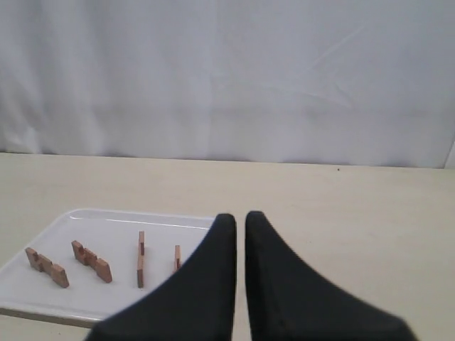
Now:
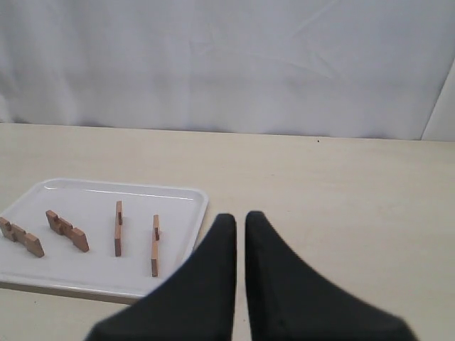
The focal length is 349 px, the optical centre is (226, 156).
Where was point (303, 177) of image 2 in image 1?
[324, 207]
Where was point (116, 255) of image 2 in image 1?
[139, 286]
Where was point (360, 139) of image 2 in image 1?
[381, 168]
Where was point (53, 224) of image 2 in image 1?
[78, 255]
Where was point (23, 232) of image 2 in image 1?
[50, 263]
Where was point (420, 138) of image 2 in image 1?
[443, 167]
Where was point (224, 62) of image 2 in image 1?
[242, 93]
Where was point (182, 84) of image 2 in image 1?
[202, 115]
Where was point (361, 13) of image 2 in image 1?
[377, 45]
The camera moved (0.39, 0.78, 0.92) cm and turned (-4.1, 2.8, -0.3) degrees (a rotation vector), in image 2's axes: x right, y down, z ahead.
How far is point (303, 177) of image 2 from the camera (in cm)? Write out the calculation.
In image 1: (324, 207)
Lens distortion: small
Without the rotation = (324, 207) rotated by (4.1, -2.8, 0.3) degrees = (305, 182)
Disparity in y = 182 − 177 = 5 px, too small to triangulate
Estimated depth ≈ 56.8 cm
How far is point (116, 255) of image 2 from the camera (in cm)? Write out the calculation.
In image 1: (139, 286)
Lens distortion: small
Without the rotation = (139, 286) rotated by (4.1, -2.8, 0.3) degrees = (122, 259)
Disparity in x = 122 − 116 = 6 px, too small to triangulate
Estimated depth ≈ 40.6 cm
